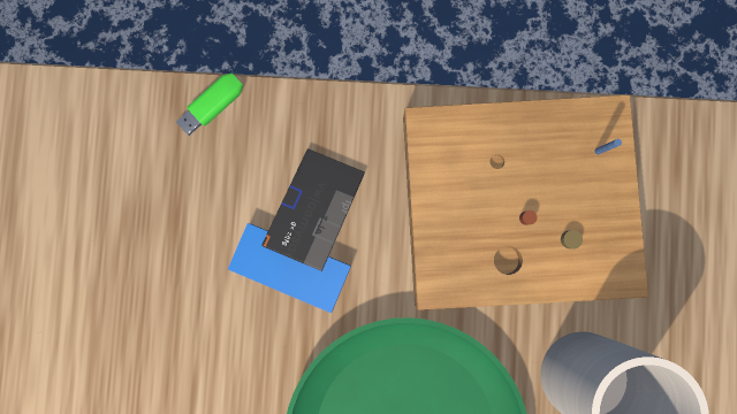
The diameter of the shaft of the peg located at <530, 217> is 9mm.
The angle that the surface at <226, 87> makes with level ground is 2 deg.
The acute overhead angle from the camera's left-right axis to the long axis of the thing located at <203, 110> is 43 deg.
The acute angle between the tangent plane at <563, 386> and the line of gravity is 0 deg.
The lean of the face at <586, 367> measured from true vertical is 0 deg.
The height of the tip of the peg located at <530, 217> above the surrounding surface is 9mm.
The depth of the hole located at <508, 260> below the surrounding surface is 10mm.
